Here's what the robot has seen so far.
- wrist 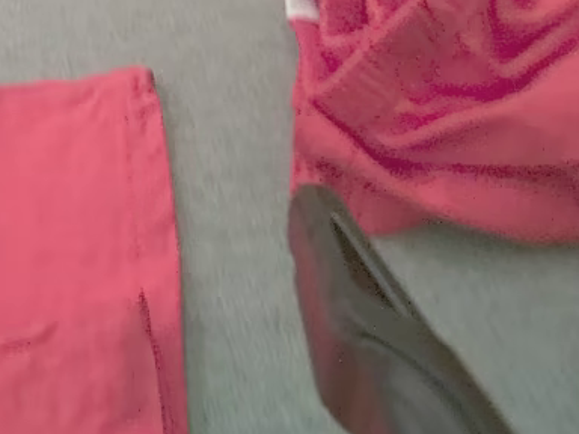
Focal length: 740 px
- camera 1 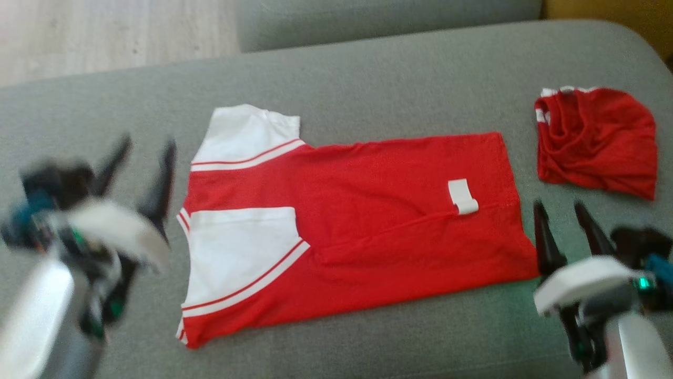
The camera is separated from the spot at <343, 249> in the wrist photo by 0.10 m.
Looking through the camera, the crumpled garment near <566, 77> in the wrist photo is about 0.22 m away.
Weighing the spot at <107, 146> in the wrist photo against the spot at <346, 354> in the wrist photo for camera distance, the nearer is the spot at <346, 354> in the wrist photo.
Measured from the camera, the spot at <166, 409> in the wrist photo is 0.18 m away.
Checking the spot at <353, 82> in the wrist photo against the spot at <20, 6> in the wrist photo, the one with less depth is the spot at <353, 82> in the wrist photo.
